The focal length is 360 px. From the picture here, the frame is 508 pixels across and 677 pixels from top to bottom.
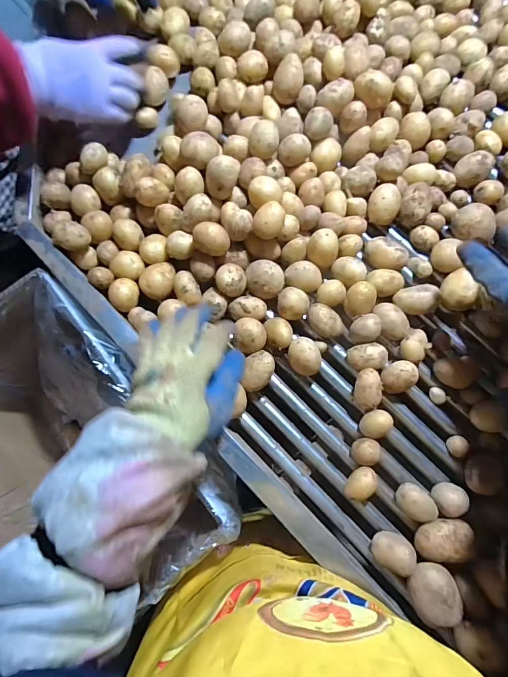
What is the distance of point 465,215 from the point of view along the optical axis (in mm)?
500

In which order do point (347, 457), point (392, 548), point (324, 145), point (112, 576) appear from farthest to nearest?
1. point (324, 145)
2. point (347, 457)
3. point (392, 548)
4. point (112, 576)

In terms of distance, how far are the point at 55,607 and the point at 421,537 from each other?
0.37 metres

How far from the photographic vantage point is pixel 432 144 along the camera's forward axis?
0.54 metres

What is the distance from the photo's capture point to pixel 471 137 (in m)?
0.55

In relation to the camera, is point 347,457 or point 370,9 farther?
point 370,9

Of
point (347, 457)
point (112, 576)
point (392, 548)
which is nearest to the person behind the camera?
point (112, 576)

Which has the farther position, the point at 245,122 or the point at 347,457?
the point at 245,122

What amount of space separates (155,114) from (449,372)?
57.5 centimetres

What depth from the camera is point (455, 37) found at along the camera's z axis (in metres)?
0.58

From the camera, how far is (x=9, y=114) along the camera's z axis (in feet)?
1.43

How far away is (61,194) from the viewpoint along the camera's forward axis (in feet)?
1.67

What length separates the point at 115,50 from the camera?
1.559 ft

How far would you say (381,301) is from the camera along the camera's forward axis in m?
0.50

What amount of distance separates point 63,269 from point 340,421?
41.9 cm

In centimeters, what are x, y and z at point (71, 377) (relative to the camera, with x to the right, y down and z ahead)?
(-24.6, 5.2, 49.1)

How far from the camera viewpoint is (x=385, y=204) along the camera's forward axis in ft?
1.64

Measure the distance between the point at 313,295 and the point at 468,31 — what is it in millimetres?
503

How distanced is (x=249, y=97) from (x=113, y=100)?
0.636 ft

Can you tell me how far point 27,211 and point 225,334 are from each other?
34.8cm

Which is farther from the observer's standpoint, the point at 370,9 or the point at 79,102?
the point at 370,9

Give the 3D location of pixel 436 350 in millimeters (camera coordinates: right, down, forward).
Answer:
(248, 16, 494)

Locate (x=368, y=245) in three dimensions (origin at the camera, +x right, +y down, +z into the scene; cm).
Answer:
(16.2, -13.1, 51.1)
